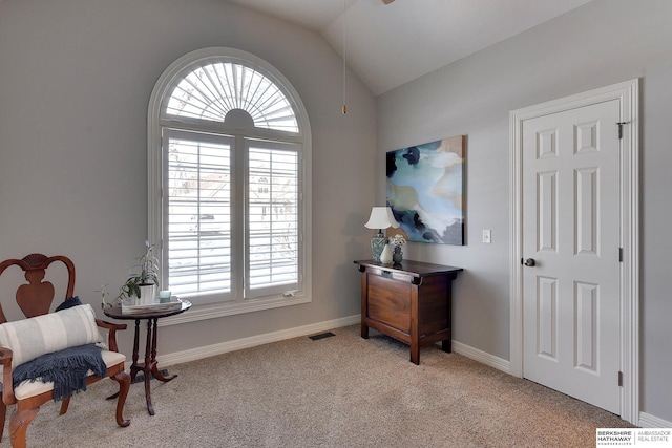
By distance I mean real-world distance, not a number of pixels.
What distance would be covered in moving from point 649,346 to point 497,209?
1.36m

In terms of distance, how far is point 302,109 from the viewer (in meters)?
3.72

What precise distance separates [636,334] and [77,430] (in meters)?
3.55

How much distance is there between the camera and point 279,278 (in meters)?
3.62

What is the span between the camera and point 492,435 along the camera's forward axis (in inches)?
81.4

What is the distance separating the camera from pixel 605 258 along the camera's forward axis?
2.34 metres

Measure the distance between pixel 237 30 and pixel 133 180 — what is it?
5.74 ft

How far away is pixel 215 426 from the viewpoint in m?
2.17

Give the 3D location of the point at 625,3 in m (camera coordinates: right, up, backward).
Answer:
(1.88, 1.44, -2.24)

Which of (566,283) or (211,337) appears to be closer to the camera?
(566,283)

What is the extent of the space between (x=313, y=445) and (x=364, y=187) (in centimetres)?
290

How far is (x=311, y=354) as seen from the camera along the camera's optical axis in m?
3.29

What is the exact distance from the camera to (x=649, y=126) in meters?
2.13

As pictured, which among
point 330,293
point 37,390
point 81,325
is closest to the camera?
point 37,390

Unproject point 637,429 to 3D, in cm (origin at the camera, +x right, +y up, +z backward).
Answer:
(187, -127, -212)

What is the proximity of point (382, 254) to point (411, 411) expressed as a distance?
64.1 inches

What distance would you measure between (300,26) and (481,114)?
7.04ft

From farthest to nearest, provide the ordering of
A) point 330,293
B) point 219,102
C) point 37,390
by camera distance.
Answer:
point 330,293, point 219,102, point 37,390

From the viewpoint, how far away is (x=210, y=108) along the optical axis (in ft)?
10.6

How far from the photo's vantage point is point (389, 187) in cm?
412

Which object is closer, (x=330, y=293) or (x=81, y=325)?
(x=81, y=325)

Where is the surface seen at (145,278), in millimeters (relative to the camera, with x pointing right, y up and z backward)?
(-1392, -399, -2508)

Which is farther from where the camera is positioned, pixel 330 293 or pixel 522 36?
pixel 330 293
